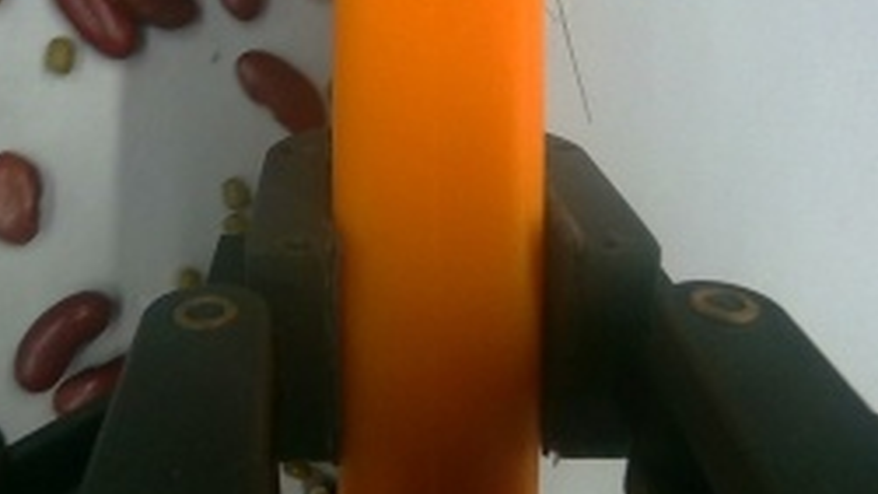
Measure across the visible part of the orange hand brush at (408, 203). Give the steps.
Actual span: about 1.9 cm
Endpoints: (334, 203), (543, 203)
Apparent span = 543 - 334 = 209 px
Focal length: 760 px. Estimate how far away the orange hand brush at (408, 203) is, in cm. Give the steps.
Depth = focal length * actual span / apparent span = 760 * 1.9 / 209 = 6.9 cm
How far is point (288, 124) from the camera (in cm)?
12.5
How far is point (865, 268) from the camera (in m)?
0.192
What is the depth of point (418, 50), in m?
0.068
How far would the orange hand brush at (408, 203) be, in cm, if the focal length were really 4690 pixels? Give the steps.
Depth = focal length * actual span / apparent span = 4690 * 1.9 / 209 = 42.6 cm
